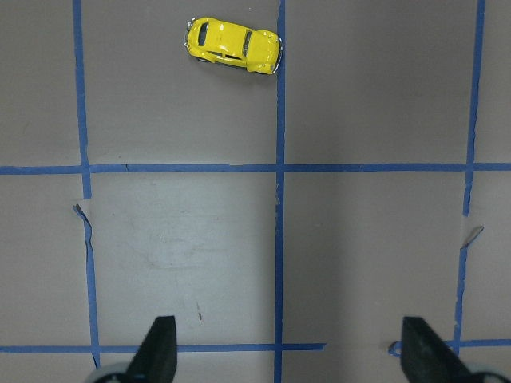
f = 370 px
I need to point straight at the car. How much left/right, how much up/down?
2.5 in to the left, 8.0 in up
Project the fingertip-to-car vector onto the approach axis: how long is it?
approx. 11.0 in
